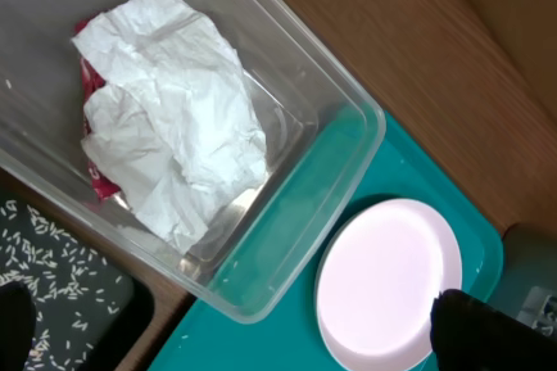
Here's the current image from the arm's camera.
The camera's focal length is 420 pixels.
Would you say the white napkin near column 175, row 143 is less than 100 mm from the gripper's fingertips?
Nope
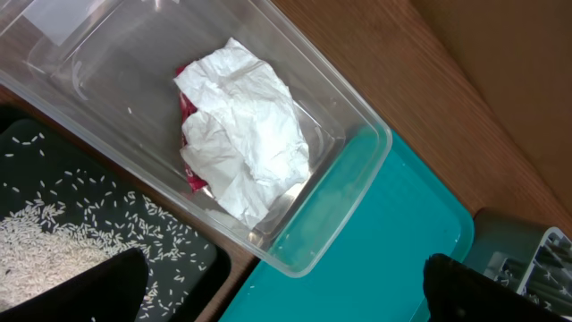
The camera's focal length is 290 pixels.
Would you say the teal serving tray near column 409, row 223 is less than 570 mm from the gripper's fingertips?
Yep
